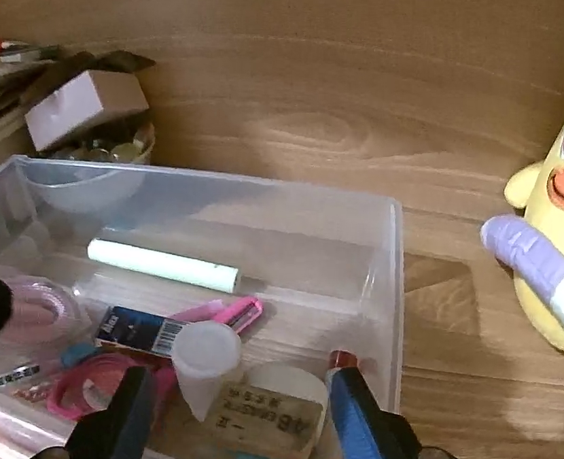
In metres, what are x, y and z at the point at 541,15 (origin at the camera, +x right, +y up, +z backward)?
(0.184, 0.153, -0.225)

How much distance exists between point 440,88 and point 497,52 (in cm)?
5.3

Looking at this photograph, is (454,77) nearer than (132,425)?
No

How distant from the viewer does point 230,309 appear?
0.774 ft

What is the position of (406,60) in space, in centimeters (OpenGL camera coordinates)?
(9.0, 12.1, -27.4)

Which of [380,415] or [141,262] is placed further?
[141,262]

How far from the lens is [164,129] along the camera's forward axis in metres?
0.343

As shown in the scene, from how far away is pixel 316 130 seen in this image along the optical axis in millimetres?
320

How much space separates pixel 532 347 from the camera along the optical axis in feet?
0.747

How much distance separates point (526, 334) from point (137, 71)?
348 mm

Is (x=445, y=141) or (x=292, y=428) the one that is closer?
(x=292, y=428)

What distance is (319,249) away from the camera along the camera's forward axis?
0.240 meters

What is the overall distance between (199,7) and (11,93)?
0.509 feet

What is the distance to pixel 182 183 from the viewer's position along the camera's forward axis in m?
0.232

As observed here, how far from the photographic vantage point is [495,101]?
0.895 ft

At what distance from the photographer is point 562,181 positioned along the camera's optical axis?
201 millimetres

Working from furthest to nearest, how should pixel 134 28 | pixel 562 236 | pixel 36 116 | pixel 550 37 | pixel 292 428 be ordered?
pixel 134 28 > pixel 36 116 > pixel 550 37 > pixel 562 236 > pixel 292 428

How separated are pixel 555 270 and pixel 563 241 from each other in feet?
0.081

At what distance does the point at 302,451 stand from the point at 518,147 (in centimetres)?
27.6

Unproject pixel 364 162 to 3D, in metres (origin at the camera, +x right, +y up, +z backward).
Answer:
(0.065, 0.054, -0.326)

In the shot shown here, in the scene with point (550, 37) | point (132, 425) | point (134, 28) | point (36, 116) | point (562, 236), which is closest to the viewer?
point (132, 425)

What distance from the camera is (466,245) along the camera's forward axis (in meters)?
0.308

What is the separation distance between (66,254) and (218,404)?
0.662 feet
